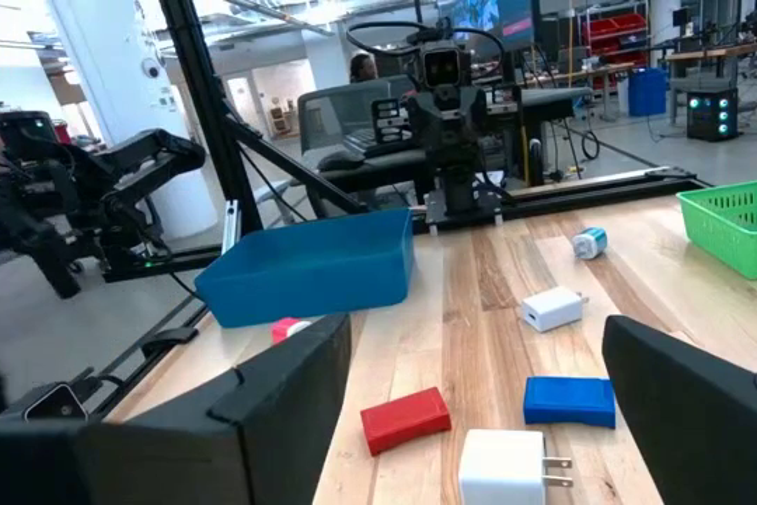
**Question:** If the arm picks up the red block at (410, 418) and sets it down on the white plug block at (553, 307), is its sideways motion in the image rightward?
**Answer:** Yes.

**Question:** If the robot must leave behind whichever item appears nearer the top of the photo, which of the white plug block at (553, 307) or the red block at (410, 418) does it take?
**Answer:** The red block.

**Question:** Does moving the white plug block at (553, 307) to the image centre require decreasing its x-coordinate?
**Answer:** Yes.

